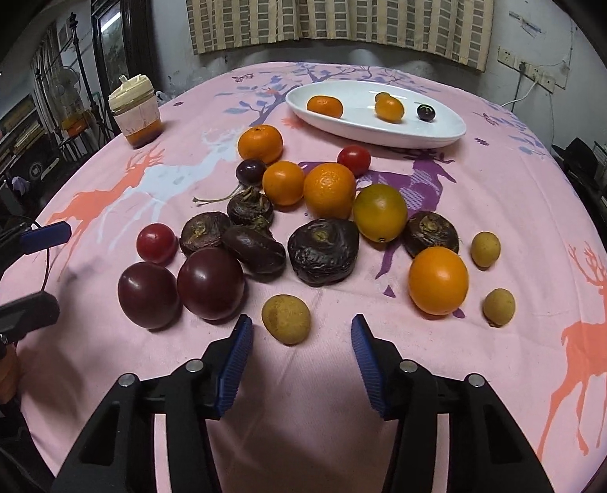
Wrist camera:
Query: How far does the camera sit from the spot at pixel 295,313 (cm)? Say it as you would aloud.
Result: eleven centimetres
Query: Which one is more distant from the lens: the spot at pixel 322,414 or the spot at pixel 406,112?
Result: the spot at pixel 406,112
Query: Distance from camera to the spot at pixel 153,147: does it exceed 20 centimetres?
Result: yes
